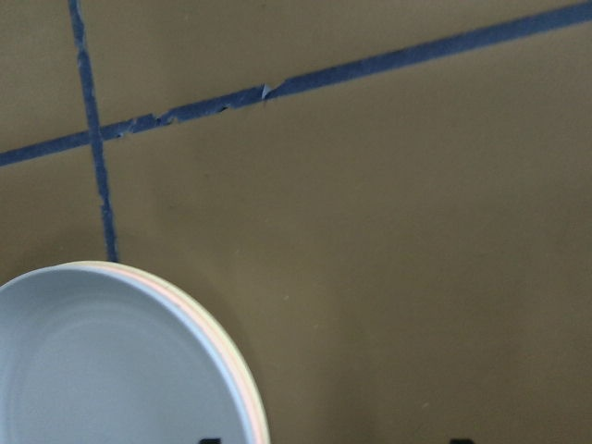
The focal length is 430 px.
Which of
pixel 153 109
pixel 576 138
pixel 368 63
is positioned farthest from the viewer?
pixel 153 109

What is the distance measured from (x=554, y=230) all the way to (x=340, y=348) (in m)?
0.132

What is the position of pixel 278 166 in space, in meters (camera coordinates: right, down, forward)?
(-0.011, -0.033, 0.259)

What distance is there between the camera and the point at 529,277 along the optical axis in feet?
0.736

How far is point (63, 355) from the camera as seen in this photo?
0.290 metres

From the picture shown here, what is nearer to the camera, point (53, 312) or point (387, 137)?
point (387, 137)

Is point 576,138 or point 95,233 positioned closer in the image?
point 576,138

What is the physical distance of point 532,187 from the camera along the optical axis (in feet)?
0.728

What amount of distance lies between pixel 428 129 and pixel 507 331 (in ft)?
0.382

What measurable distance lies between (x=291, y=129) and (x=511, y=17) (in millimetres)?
130

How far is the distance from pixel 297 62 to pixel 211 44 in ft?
0.191

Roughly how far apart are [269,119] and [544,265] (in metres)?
0.172

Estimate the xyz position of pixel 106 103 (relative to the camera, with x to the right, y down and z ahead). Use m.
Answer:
(-0.129, -0.080, 0.290)

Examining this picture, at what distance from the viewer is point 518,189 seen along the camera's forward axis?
224mm

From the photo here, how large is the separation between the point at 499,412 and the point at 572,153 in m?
0.142

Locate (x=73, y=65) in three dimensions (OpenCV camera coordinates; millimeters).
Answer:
(-155, -108, 296)

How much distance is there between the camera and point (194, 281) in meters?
0.276

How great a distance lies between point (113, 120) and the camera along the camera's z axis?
0.289 m

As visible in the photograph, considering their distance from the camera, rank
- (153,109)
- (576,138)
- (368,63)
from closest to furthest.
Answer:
(576,138), (368,63), (153,109)

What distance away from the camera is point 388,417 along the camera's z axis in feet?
0.810

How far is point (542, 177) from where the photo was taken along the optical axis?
22.0cm

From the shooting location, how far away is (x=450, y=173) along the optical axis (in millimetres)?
233

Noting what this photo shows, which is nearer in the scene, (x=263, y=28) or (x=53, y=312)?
(x=263, y=28)
